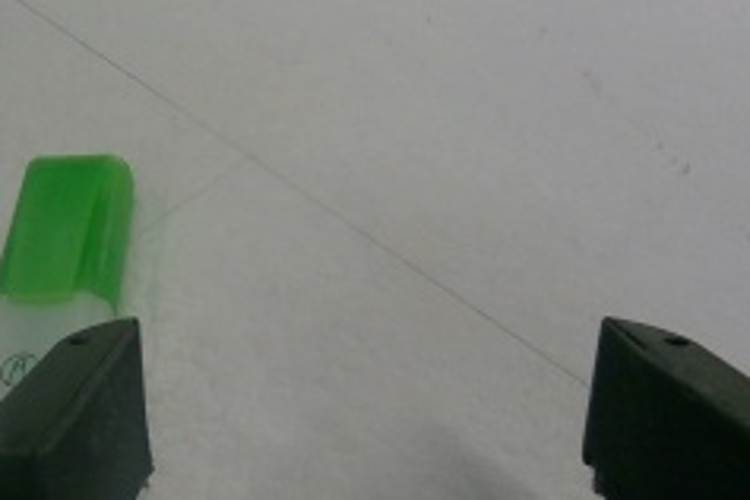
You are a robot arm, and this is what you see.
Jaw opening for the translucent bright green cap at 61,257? 2.3 cm
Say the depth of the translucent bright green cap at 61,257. Roughly 13.9 cm from the viewpoint.
